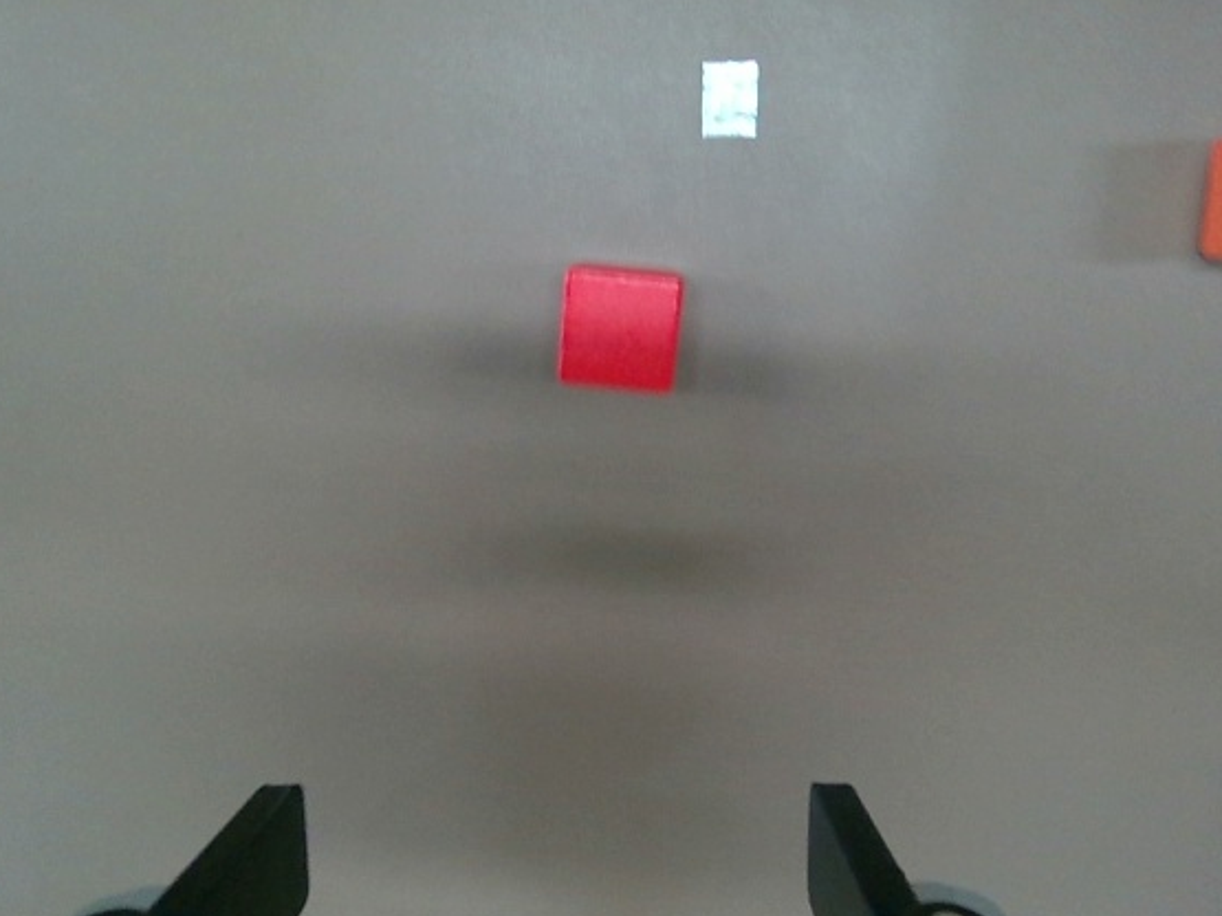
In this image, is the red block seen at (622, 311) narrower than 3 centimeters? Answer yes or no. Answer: no
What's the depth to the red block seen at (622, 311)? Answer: 0.355 meters
